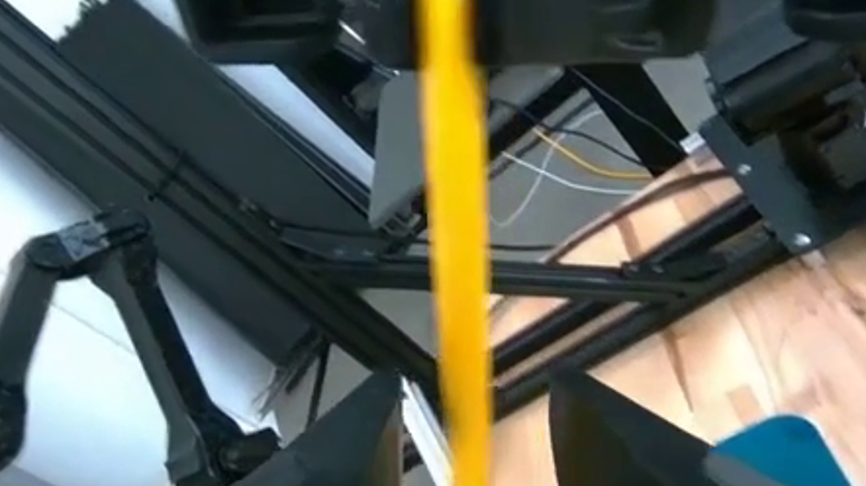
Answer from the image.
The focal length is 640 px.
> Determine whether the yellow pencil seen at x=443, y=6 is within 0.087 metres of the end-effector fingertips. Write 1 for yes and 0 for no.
1
